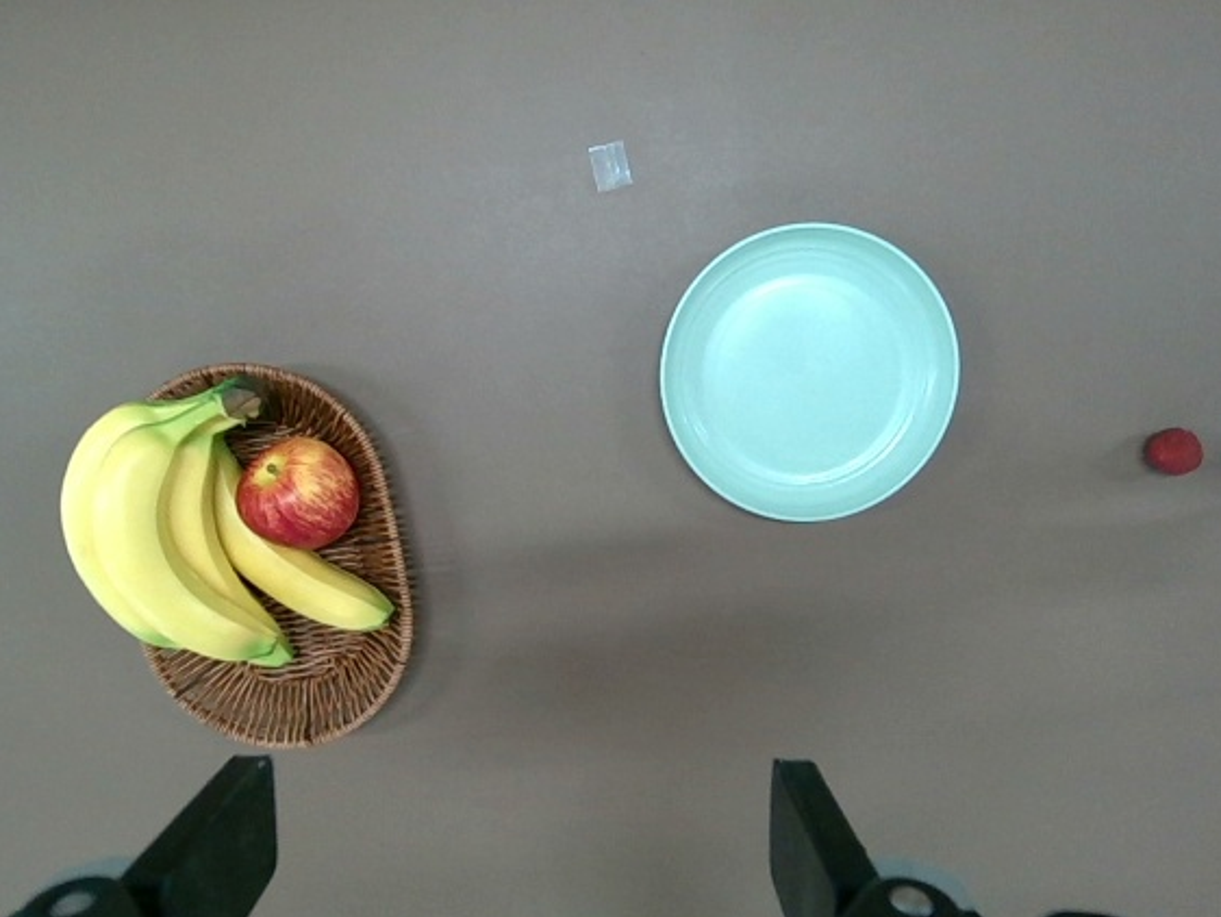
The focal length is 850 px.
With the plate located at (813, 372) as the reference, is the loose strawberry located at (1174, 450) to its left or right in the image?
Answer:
Right.
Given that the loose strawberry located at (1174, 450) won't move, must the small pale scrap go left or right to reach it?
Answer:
Right.
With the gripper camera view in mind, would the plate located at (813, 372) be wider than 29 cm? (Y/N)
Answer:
N.
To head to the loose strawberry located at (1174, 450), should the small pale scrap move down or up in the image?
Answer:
Down.
